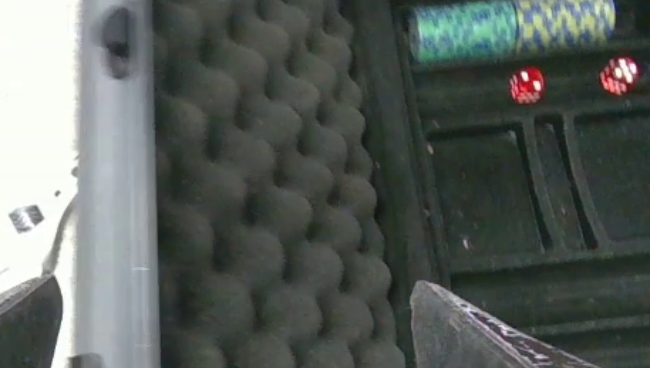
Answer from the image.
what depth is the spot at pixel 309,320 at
Around 27.8 centimeters.
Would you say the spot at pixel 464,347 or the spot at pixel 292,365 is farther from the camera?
I think the spot at pixel 292,365.
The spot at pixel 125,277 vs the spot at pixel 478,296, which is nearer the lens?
The spot at pixel 125,277, by the look of it.
